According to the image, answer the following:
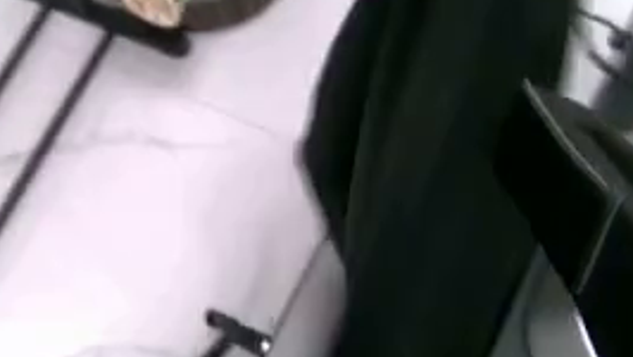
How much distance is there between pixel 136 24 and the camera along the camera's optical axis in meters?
1.278

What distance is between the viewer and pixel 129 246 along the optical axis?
1.162 meters

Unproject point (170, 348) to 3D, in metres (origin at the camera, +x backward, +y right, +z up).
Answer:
(-1.107, -0.211, -0.246)

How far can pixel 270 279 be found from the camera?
3.732ft

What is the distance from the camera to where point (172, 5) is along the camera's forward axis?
35.48 inches

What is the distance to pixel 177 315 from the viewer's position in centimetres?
112.3

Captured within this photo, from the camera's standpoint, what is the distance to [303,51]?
1260 mm

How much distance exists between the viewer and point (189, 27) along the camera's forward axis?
4.135 ft

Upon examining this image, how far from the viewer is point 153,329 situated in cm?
111.7

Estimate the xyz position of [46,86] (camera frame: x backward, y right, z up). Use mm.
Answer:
(-1265, -462, 156)

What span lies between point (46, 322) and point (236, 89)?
47.2 cm

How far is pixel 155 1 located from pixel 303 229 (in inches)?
16.67

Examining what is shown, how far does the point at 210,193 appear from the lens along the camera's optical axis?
1185 millimetres

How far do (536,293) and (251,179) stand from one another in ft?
2.797

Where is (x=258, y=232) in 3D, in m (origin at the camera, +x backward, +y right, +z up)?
(-1.163, -0.090, -0.080)
